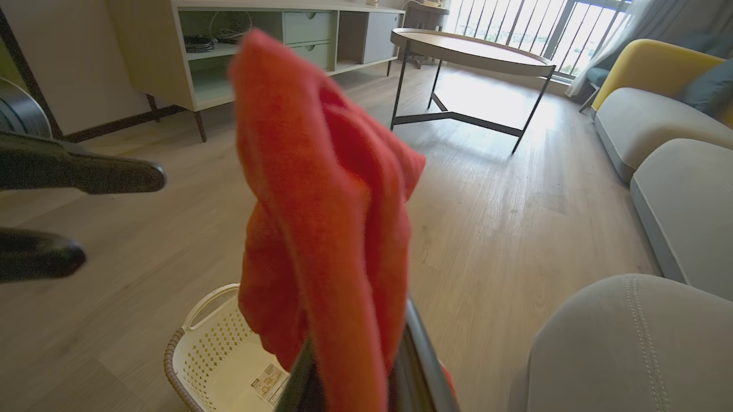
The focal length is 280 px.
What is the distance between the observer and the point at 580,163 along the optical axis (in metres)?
1.539

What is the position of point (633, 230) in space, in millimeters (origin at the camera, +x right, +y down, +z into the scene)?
(1056, 101, 1074)

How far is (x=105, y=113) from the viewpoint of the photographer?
117.5 centimetres

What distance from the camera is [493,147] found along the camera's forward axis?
5.171 feet

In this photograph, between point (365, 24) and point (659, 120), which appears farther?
point (365, 24)

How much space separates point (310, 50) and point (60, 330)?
5.191ft

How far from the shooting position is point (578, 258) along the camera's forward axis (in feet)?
2.995

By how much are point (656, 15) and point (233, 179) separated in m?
3.749

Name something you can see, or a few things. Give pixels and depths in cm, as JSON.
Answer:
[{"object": "basket", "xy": [211, 344], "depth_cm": 51.3}, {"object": "round metal-legged table", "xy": [469, 52], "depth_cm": 116.2}, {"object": "sideboard", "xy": [308, 29], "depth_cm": 153.1}]

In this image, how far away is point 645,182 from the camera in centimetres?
116.5

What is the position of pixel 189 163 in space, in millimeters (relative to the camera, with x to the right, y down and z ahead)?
(-694, -162, 1117)

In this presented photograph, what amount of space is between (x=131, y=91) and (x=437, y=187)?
1410 millimetres

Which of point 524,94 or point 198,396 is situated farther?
point 524,94

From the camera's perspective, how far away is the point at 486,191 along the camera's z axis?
1186 millimetres

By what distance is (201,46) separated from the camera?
1.128 meters

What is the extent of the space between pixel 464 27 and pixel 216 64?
305.1cm

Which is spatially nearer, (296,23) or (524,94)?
(296,23)

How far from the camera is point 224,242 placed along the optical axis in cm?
80.8
